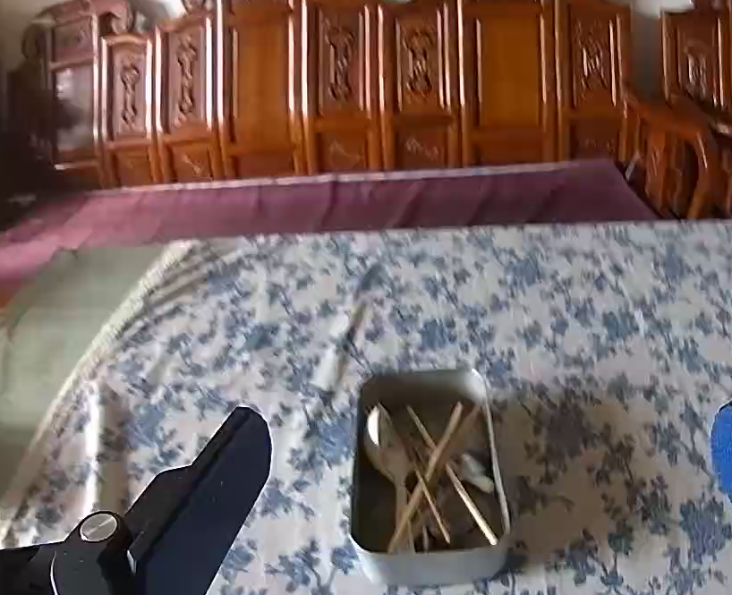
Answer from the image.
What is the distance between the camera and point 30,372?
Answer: 0.69 m.
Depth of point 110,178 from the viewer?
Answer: 1.67 m.
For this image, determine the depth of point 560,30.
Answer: 1.31 m.
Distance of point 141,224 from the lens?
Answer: 1.38 m.
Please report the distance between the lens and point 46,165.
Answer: 1.69 m.
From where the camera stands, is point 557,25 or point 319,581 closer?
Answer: Point 319,581.
